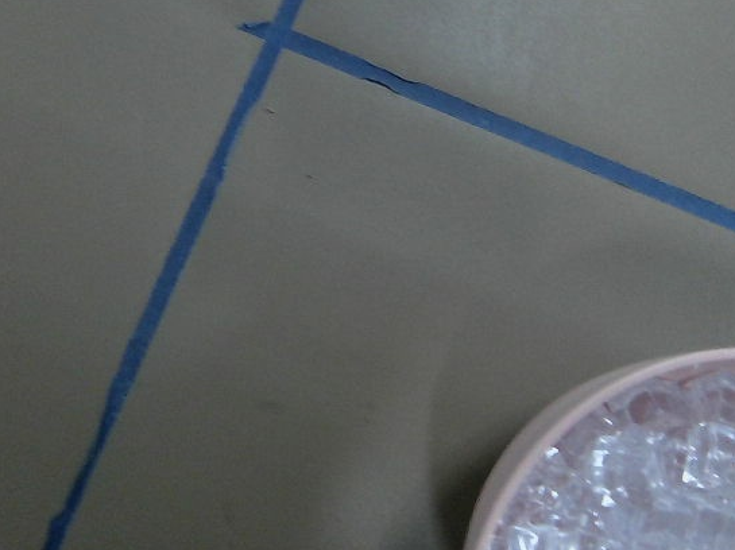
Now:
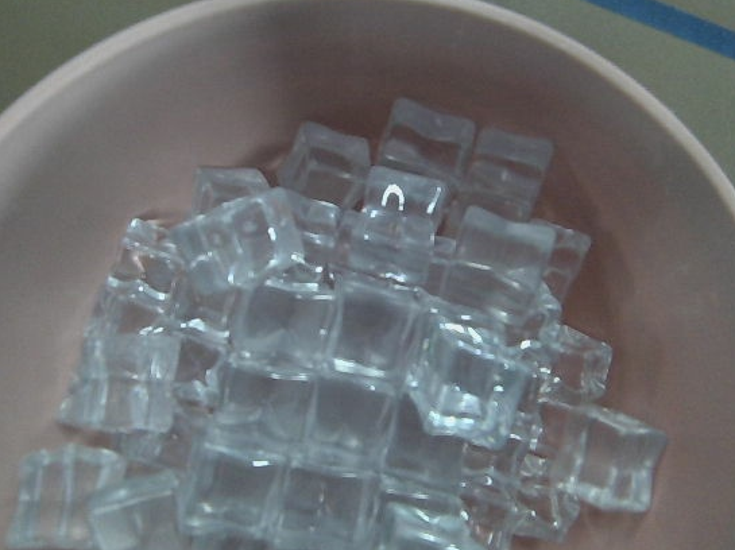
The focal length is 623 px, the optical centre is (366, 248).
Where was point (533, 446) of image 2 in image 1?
out of view
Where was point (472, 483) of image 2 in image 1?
out of view
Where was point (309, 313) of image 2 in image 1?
[672, 520]
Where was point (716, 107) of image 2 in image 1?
out of view
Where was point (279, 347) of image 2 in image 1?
[652, 542]
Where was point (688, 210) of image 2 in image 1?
out of view
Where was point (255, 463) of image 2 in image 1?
out of view
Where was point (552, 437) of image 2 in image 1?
out of view
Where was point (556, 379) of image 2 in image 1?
out of view
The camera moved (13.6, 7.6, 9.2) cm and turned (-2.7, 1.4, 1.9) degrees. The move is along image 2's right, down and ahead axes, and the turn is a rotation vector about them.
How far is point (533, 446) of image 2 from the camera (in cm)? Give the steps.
Match in image 1: out of view, so can't triangulate
Depth by eye ~ 18.1 cm
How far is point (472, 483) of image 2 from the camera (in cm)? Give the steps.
Match in image 1: out of view, so can't triangulate
Depth by eye ~ 17.7 cm
